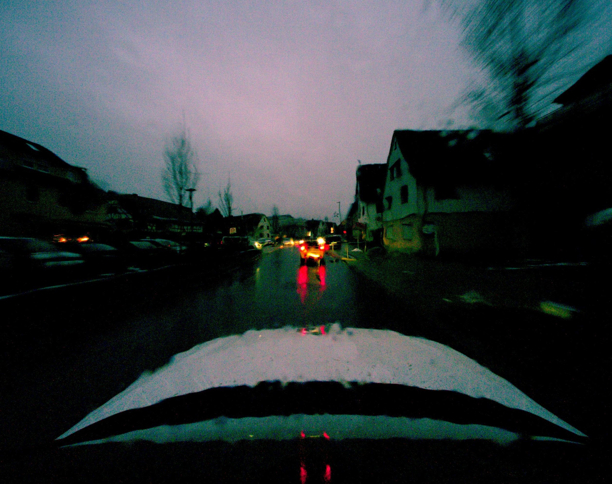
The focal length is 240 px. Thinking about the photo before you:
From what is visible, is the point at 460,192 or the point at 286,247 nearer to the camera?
the point at 460,192

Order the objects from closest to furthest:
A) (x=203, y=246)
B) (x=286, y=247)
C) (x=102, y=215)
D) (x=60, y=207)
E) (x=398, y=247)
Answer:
1. (x=203, y=246)
2. (x=398, y=247)
3. (x=60, y=207)
4. (x=102, y=215)
5. (x=286, y=247)

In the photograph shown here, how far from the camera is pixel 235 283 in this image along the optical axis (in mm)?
8341

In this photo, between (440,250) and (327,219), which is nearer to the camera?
(440,250)

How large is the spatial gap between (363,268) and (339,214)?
38.5m

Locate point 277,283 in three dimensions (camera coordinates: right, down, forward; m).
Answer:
(-0.98, 1.41, 8.30)

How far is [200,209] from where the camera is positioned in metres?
24.8

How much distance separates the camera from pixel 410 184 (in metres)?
16.4

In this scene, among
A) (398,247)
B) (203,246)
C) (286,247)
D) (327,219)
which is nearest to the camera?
(203,246)

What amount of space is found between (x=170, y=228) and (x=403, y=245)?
47.2 metres

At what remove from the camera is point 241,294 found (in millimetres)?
6845

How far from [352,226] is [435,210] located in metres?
37.6

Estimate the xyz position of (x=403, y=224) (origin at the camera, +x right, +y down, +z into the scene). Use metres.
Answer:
(7.60, -1.39, 18.27)

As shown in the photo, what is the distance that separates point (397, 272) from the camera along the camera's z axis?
9.54 metres

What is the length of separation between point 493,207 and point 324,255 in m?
11.8

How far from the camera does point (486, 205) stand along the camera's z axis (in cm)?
1543

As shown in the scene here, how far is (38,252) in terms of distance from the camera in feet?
18.6

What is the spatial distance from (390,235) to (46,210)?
29.4 metres

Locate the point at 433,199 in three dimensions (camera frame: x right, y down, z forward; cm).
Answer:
(848, -276, 1548)

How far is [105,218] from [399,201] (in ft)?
101

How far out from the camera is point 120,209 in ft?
136

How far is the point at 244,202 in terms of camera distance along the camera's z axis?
128ft
